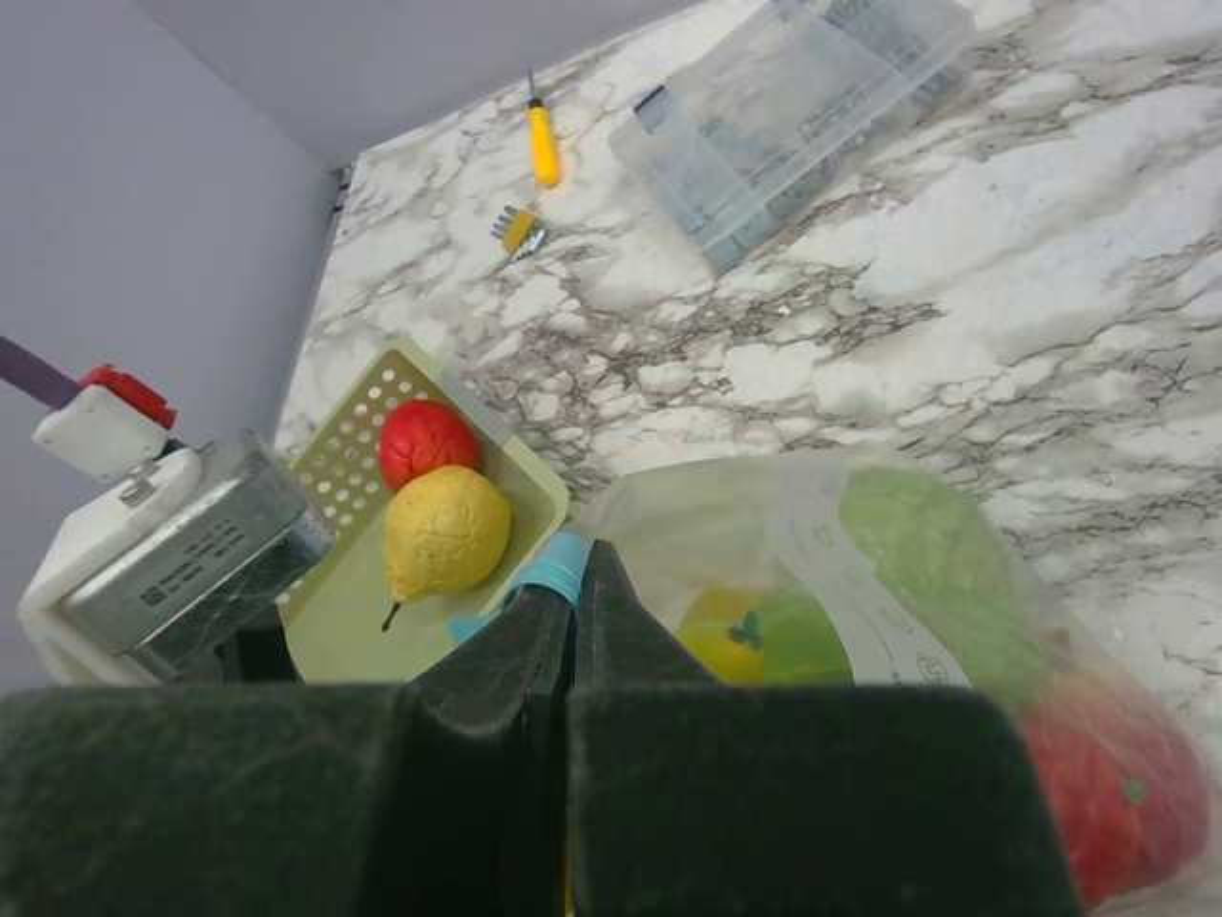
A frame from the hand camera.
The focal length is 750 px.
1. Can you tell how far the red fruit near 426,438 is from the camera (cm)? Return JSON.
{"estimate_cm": 47.5}
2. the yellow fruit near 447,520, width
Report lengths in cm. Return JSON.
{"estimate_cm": 7.6}
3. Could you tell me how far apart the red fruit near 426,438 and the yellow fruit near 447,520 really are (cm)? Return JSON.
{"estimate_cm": 6.9}
